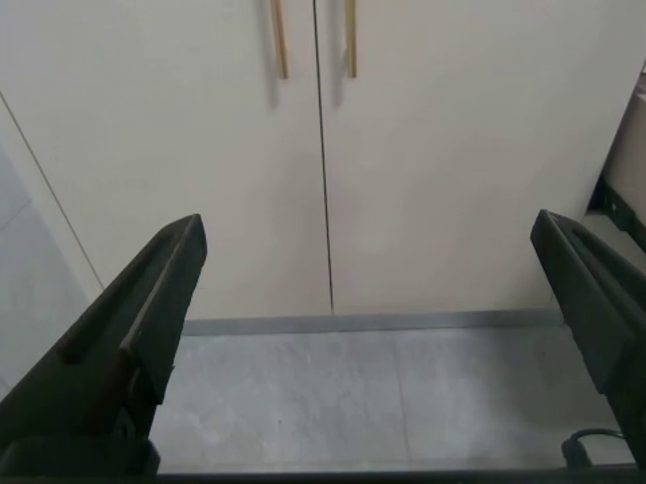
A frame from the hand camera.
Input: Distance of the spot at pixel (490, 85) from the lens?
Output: 0.518 meters.
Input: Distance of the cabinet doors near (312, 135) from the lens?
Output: 0.561 meters.
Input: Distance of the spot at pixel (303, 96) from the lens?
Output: 0.527 meters.
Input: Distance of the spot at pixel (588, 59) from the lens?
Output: 0.497 meters.
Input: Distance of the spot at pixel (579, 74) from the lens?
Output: 0.509 meters.
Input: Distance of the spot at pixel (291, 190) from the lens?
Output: 0.616 meters.
